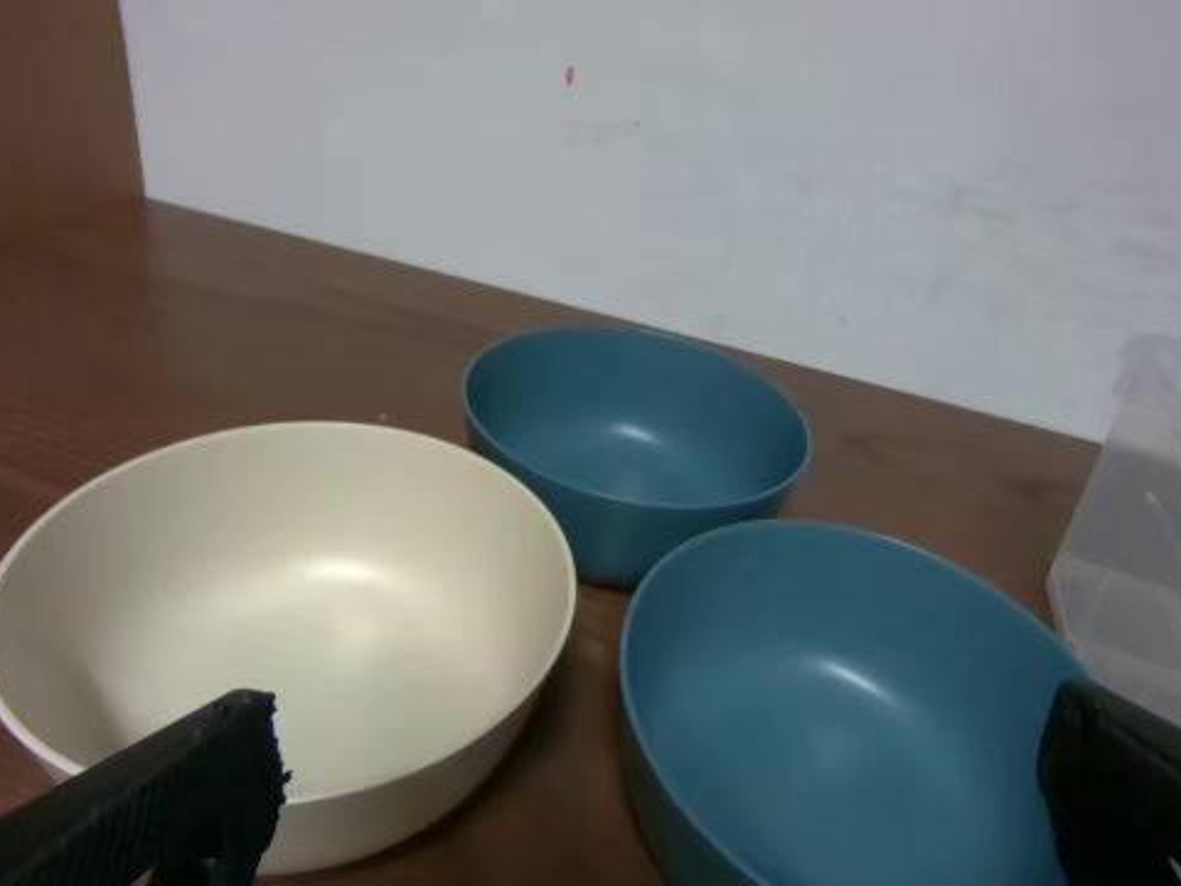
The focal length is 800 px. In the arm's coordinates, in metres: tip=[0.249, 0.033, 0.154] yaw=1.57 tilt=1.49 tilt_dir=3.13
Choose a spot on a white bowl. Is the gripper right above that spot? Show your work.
White bowl: pixel (321, 562)
Going straight down, the gripper lands: below the image
Error right in the image ≈ -0.102 m
Error up in the image ≈ 0.189 m
Image right, in the arm's axes = (cos(yaw), sin(yaw)) = (cos(1.57), sin(1.57)) = (0.001, 1.000)
Image up, in the arm's axes = (-sin(yaw), cos(yaw)) = (-1.000, 0.001)
Move = error right * image right + error up * image up = -0.102 * (0.001, 1.000) + 0.189 * (-1.000, 0.001) = (-0.189, -0.102) m
Target = tip + move = (0.249, 0.033) + (-0.189, -0.102) = (0.060, -0.069) m
Distance to move = sqrt((-0.189)^2 + (-0.102)^2) = 0.215 m
Lined up (within 0.02 m)? 0.215 >= 0.02, so no
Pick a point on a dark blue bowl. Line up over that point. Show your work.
Dark blue bowl: pixel (653, 439)
Going straight down, the gripper lands: below the image
Error right in the image ≈ 0.036 m
Error up in the image ≈ 0.336 m
Image right, in the arm's axes = (cos(yaw), sin(yaw)) = (cos(1.57), sin(1.57)) = (0.001, 1.000)
Image up, in the arm's axes = (-sin(yaw), cos(yaw)) = (-1.000, 0.001)
Move = error right * image right + error up * image up = 0.036 * (0.001, 1.000) + 0.336 * (-1.000, 0.001) = (-0.336, 0.036) m
Target = tip + move = (0.249, 0.033) + (-0.336, 0.036) = (-0.087, 0.069) m
Distance to move = sqrt((-0.336)^2 + 0.036^2) = 0.338 m
Lined up already (within 0.02 m)? 0.338 >= 0.02, so no
